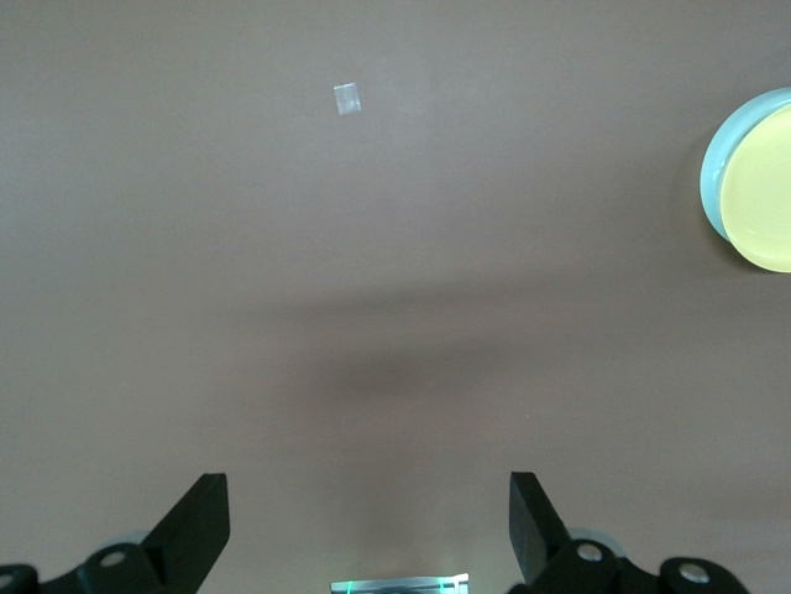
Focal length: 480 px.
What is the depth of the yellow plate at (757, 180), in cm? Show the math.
Real size ≈ 15.2 cm
Edge pixels: (755, 126), (755, 264)
Size in the image = 264 - 126 = 138 px
Depth = focal length * real size / size in the image = 480 * 15.2 / 138 = 52.9 cm
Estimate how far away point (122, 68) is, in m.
0.518
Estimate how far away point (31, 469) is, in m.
0.648
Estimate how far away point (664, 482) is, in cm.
64.6
